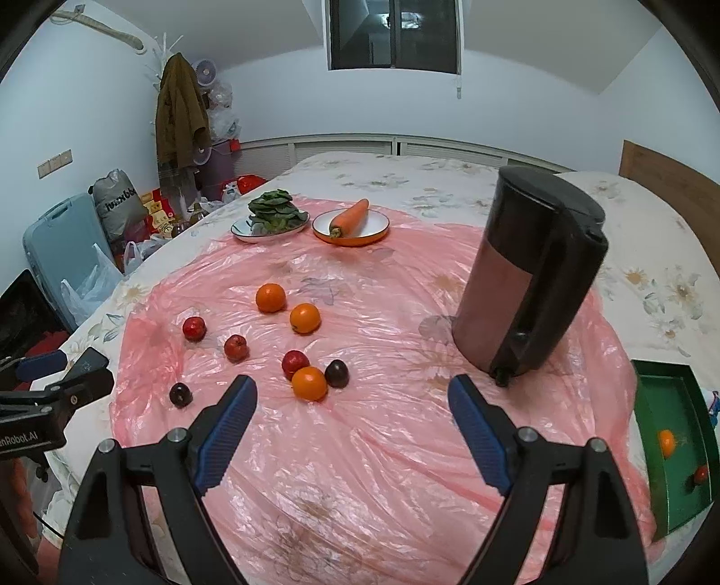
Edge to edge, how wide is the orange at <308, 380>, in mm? Somewhere near 36 mm.
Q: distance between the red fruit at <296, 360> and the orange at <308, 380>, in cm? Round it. Looks like 3 cm.
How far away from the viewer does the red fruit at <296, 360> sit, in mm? Approximately 304 mm.
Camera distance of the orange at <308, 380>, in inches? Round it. About 11 in.
